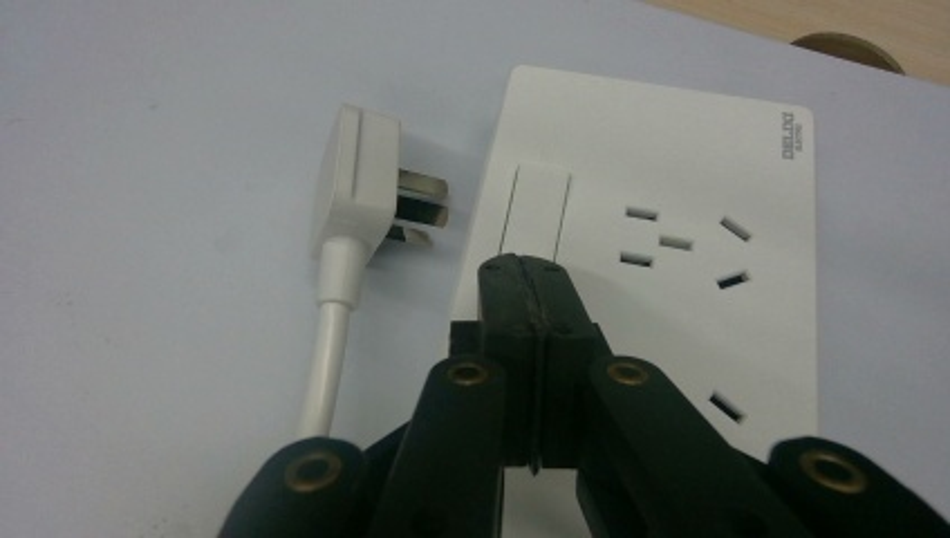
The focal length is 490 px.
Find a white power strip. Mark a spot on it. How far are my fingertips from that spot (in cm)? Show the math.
Where the fingertips would meet: pixel (512, 306), depth ≈ 11.2 cm
White power strip: pixel (648, 184), depth ≈ 12.9 cm
Ahead = object depth - fingertip depth = 12.9 - 11.2 = 1.7 cm
Right of the fingertips ≈ 3.8 cm
Down from the fingertips ≈ -3.1 cm
Total distance = sqrt(ahead^2 + right^2 + down^2) = sqrt(1.7^2 + 3.8^2 + (-3.1)^2) = 5.2 cm
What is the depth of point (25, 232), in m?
0.160
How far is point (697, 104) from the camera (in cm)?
13.7
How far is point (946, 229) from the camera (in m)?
0.145
